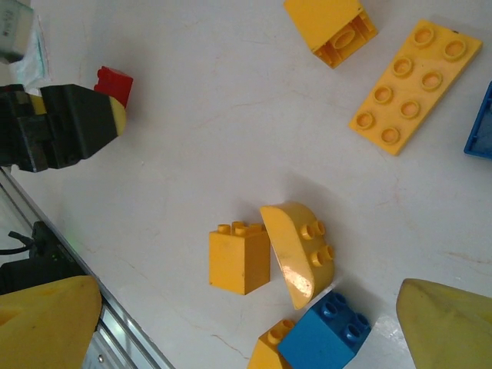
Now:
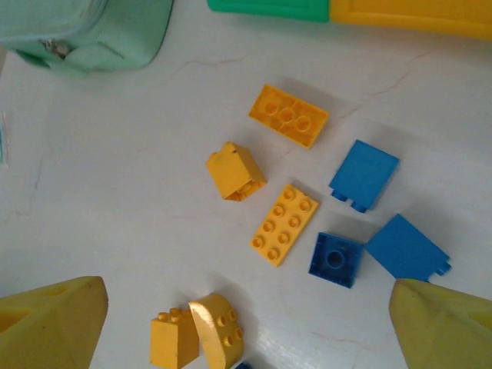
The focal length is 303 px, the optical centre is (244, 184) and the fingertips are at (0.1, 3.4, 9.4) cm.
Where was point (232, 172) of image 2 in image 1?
[326, 5]
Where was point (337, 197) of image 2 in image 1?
out of view
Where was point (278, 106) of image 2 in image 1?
out of view
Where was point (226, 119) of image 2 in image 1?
out of view
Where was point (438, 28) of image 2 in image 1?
out of view
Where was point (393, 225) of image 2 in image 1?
out of view
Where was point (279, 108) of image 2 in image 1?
out of view
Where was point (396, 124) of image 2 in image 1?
out of view
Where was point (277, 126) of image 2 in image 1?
out of view
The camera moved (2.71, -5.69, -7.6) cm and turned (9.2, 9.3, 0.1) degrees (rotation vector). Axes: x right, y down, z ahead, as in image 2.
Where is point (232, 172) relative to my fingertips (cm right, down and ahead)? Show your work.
Same point in image 1: (326, 5)
Lens distortion: small
Without the rotation = (326, 5) rotated by (-9.2, -9.3, -0.1) degrees = (271, 69)
Parallax in y = 69 - 172 = -103 px
Pixels from centre = 69 - 184 = -115 px
Depth = (focal length * move down - pixels from centre * move ahead) / parallax = (303 * (-5.69) - (-115) * (-7.6)) / (-103) = (-1724.07 - 874) / (-103) = -2598.07 / (-103) = 25.2 cm
Right of the camera = (x - centre x) * depth / focal length = (232 - 244) * 25.2 / 303 = -1.0 cm
Down from the camera = (y - centre y) * depth / focal length = (172 - 184) * 25.2 / 303 = -1.0 cm
From the fingertips = (right, down, depth) - fingertips = (-1.0, -1.0, 25.2) - (0.1, 3.4, 9.4) = (-1.1, -4.4, 15.8) cm
Would the fingertips close on that exact spot? no
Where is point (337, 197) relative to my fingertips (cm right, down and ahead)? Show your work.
Same point in image 1: out of view, so can't triangulate
Estimated depth: about 21.6 cm
Right of the camera = (x - centre x) * depth / focal length = (337 - 244) * 21.6 / 303 = 6.6 cm
Down from the camera = (y - centre y) * depth / focal length = (197 - 184) * 21.6 / 303 = 0.9 cm
From the fingertips = (right, down, depth) - fingertips = (6.6, 0.9, 21.6) - (0.1, 3.4, 9.4) = (6.5, -2.5, 12.2) cm
Would the fingertips close on that exact spot? no
